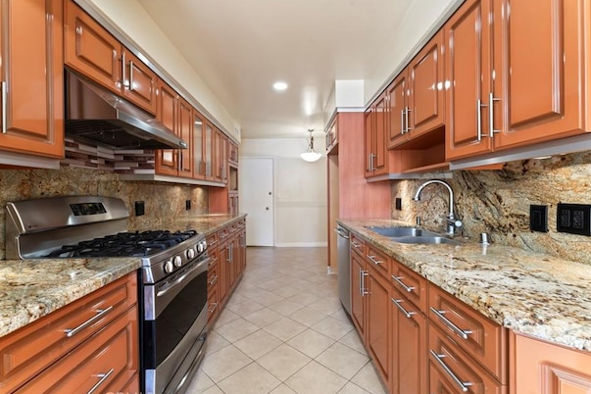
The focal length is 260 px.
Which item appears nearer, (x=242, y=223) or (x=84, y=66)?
(x=84, y=66)

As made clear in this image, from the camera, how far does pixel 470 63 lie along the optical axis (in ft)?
4.03

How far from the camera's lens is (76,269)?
1.08 meters

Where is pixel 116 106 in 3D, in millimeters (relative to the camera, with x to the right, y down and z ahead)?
(-951, -480, 1370)

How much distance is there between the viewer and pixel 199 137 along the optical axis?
302 centimetres

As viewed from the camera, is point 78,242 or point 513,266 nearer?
point 513,266

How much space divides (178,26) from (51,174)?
1450mm

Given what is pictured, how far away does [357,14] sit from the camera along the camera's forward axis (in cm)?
196

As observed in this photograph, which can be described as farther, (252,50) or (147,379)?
(252,50)

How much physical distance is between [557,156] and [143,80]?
2.47 m

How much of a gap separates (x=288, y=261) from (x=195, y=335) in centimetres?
306

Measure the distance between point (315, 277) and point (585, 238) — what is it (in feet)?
10.2

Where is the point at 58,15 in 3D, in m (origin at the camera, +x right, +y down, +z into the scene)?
(-1.10, -0.84, 1.20)

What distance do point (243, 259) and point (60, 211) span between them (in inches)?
102

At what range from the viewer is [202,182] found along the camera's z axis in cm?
314

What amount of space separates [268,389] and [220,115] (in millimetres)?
3465

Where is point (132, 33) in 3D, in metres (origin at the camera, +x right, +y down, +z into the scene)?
(-1.10, -1.10, 1.75)

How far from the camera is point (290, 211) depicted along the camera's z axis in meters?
6.05

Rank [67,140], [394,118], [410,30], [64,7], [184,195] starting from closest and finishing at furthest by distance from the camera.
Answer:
[64,7]
[67,140]
[410,30]
[394,118]
[184,195]

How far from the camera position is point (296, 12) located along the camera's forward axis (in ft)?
6.31

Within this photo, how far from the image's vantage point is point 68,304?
856 millimetres

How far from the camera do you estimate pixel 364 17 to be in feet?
6.54

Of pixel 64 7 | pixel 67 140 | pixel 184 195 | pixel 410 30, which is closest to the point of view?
pixel 64 7
